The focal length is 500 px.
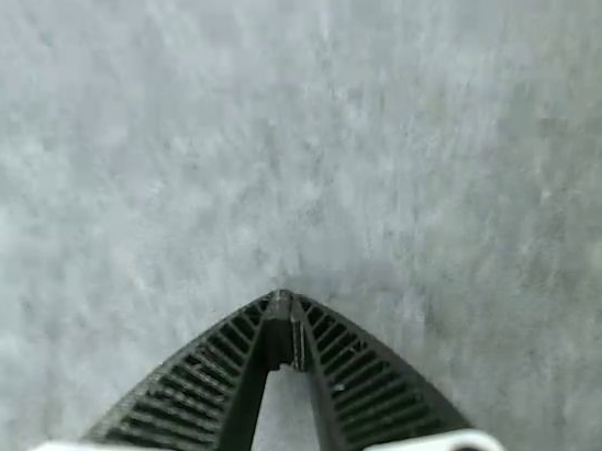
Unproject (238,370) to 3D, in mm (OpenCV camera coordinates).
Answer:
(-12, 28, 99)

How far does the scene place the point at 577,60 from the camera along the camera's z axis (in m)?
0.129

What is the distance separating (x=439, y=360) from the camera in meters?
0.128

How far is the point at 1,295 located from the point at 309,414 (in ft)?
0.289

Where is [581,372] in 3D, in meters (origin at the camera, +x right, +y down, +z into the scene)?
(0.070, 0.037, 0.125)

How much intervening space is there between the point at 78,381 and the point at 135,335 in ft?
0.063

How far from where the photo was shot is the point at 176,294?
0.133 m

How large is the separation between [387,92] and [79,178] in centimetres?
8.6

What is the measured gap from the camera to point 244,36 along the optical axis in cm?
13.6

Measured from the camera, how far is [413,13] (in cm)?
13.3

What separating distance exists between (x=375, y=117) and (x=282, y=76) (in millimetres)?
27

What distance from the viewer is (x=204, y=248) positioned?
13.3cm

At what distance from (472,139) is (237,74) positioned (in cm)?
6.5

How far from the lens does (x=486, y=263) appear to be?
0.128 meters

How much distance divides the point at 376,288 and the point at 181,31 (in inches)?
3.42

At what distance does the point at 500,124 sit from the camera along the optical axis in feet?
0.425

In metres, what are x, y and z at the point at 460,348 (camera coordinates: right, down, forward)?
(0.041, 0.031, 0.127)

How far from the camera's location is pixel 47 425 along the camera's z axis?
13.3 centimetres
